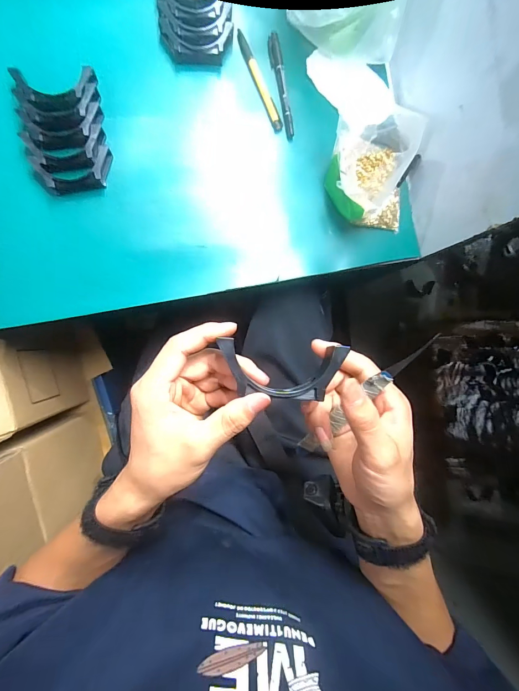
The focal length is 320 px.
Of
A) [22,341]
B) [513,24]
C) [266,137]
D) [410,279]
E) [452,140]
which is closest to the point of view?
[513,24]

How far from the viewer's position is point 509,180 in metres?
0.317

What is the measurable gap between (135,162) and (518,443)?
51.63 inches

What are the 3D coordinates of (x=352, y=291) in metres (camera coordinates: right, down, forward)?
(0.280, -0.165, 0.965)

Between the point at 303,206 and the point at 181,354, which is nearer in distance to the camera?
the point at 181,354

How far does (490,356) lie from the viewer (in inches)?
42.03

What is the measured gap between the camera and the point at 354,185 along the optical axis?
392mm

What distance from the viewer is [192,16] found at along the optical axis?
0.403 metres

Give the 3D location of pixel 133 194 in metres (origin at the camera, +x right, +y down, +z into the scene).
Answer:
(-0.161, -0.194, 0.409)

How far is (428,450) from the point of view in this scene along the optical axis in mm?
1071

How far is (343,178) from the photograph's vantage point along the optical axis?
1.287 feet

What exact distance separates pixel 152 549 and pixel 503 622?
119.8 cm

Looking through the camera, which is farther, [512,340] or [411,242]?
[512,340]

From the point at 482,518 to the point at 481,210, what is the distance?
1136 mm

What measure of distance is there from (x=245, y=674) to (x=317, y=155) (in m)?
0.538

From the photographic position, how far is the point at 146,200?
41.3 centimetres

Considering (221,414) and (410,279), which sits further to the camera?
(410,279)

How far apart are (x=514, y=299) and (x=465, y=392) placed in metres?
0.347

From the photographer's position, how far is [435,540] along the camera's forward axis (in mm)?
1057

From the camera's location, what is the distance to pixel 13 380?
47.0 centimetres

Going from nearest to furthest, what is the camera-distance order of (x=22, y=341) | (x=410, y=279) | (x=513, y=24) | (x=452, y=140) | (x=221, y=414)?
(x=221, y=414) < (x=513, y=24) < (x=452, y=140) < (x=22, y=341) < (x=410, y=279)

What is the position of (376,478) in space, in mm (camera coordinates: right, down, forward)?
(80, 91, 219)

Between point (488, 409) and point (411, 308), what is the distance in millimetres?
425
